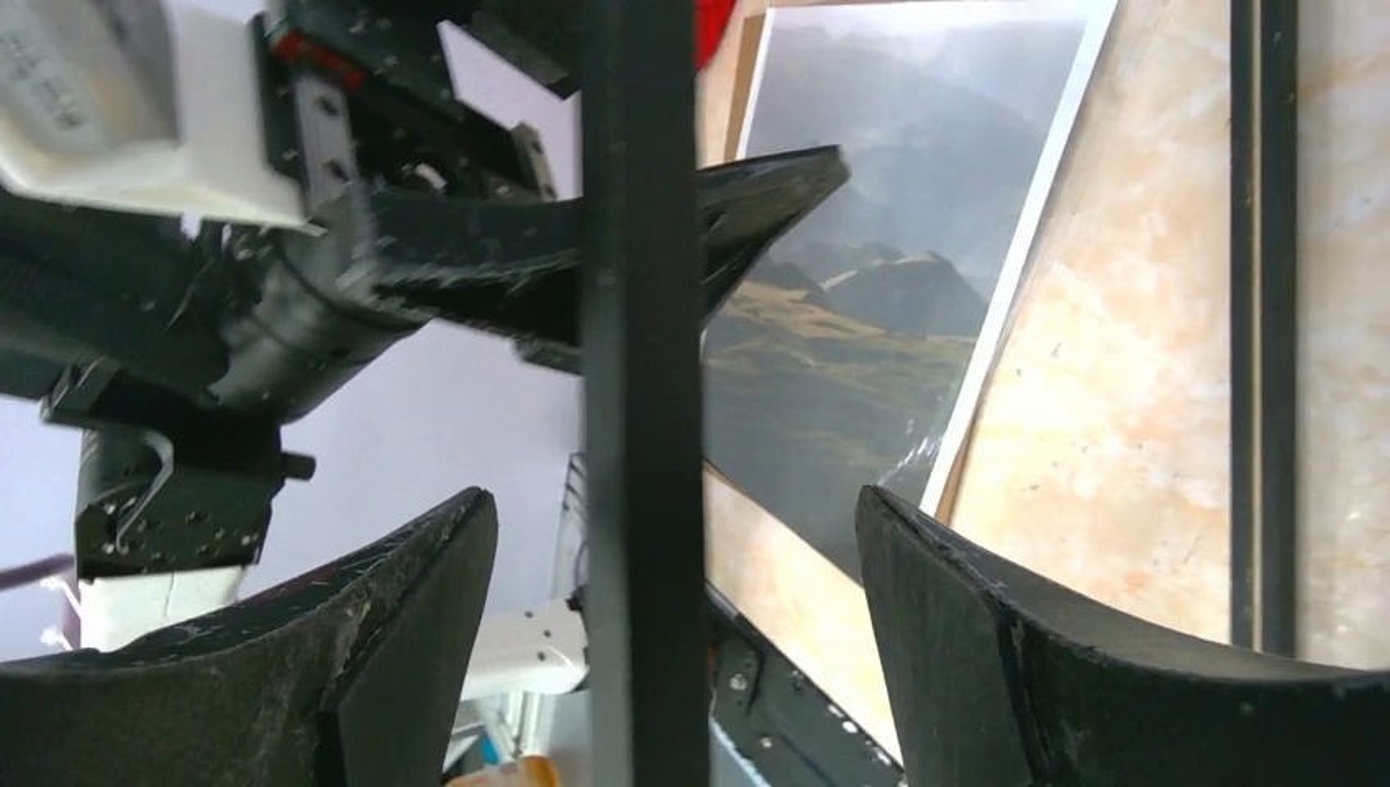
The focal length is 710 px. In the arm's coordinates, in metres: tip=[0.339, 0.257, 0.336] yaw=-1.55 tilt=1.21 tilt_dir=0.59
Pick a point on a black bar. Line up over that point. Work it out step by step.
Black bar: at (1261, 277)
Where the gripper would land: (1226, 459)
Offset right in the picture: about 0.017 m
Offset up in the picture: about 0.084 m
Picture right, in the arm's axes = (cos(yaw), sin(yaw)) = (cos(-1.55), sin(-1.55)) = (0.021, -1.000)
Picture up, in the arm's axes = (-sin(yaw), cos(yaw)) = (1.000, 0.021)
Move = offset right * picture right + offset up * picture up = 0.017 * (0.021, -1.000) + 0.084 * (1.000, 0.021) = (0.084, -0.015) m
New position = tip + move = (0.339, 0.257) + (0.084, -0.015) = (0.423, 0.242) m
Distance to move = sqrt(0.084^2 + (-0.015)^2) = 0.085 m
Lined up to begin with (within 0.02 m)? 0.085 >= 0.02, so no
